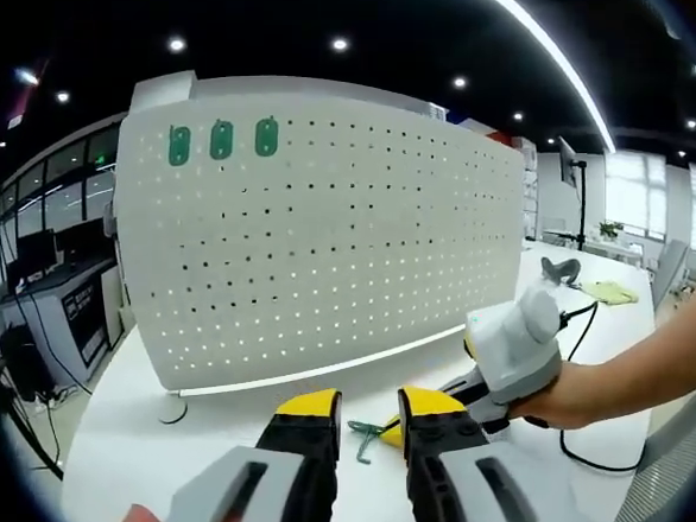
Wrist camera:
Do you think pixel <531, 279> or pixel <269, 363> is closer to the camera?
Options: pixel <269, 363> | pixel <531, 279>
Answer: pixel <269, 363>
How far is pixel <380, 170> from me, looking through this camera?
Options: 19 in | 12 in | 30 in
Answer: 12 in
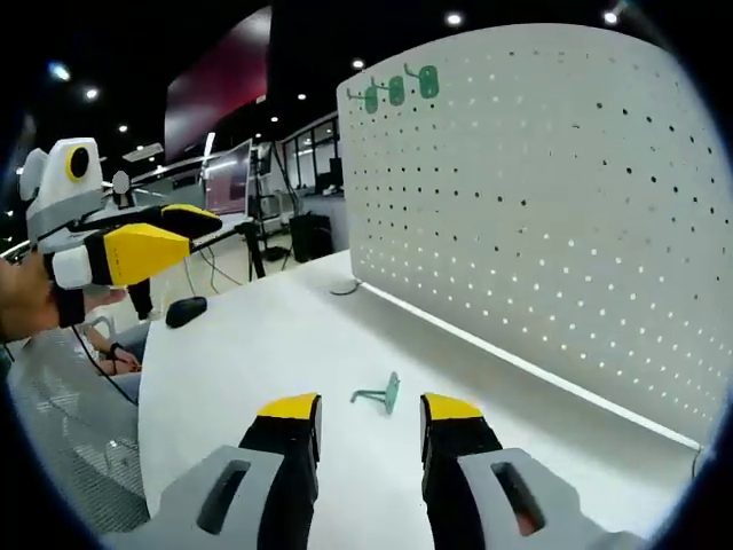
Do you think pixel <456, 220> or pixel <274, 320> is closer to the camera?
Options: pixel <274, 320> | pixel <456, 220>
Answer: pixel <456, 220>
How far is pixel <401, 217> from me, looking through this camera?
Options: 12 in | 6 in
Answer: 12 in
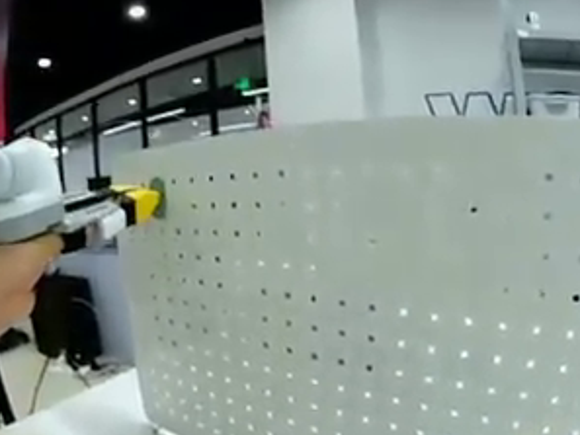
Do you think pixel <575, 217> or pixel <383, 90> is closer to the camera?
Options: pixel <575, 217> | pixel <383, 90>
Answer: pixel <575, 217>
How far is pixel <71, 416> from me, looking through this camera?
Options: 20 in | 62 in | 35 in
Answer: 20 in
